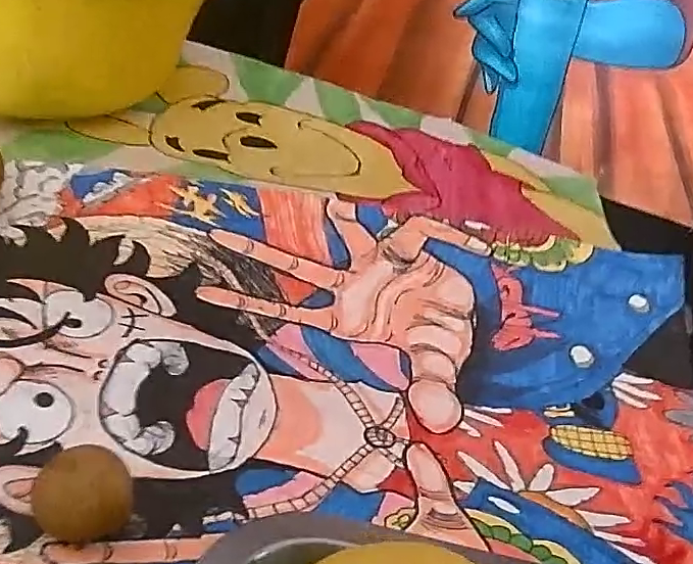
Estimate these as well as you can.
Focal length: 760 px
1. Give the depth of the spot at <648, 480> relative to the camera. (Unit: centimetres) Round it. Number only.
28
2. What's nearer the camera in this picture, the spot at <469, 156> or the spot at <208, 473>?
spot at <208, 473>
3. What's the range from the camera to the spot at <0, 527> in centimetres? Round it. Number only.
19
